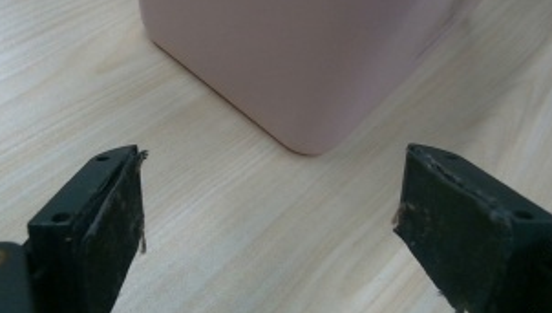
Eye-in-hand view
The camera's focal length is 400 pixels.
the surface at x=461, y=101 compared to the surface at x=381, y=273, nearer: surface at x=381, y=273
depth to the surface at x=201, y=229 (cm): 18
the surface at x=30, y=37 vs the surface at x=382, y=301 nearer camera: surface at x=382, y=301
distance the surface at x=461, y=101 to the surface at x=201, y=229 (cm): 18
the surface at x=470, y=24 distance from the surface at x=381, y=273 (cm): 22
